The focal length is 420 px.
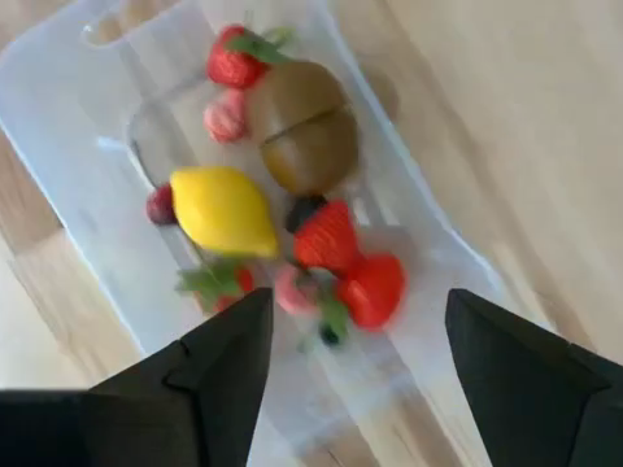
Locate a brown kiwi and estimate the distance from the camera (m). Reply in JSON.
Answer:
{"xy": [309, 126], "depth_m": 0.189}

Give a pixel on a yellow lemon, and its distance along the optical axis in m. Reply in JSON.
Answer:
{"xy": [223, 212], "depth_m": 0.208}

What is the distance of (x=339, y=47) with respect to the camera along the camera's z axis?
0.23 metres

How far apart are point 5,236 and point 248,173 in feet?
0.49

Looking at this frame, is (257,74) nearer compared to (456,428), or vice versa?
(257,74)

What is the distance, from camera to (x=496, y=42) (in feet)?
0.76

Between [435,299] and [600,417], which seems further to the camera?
[435,299]

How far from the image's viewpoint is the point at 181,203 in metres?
0.21

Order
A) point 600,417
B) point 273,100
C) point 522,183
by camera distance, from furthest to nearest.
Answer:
1. point 522,183
2. point 273,100
3. point 600,417

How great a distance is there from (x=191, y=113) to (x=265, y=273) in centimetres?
10.0

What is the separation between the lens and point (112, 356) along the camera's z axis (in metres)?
0.26

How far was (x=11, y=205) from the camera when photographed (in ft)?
0.83

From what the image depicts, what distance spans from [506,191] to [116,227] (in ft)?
0.74

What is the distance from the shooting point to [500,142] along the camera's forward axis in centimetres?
23.4

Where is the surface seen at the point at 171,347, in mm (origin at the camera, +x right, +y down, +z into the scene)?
(-24, 20, 73)

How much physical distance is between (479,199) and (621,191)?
0.08 m

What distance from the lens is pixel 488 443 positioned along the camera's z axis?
0.08m

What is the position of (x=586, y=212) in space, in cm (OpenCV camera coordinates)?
(15.9, -1.2, 23.4)

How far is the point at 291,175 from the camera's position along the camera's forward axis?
0.656ft
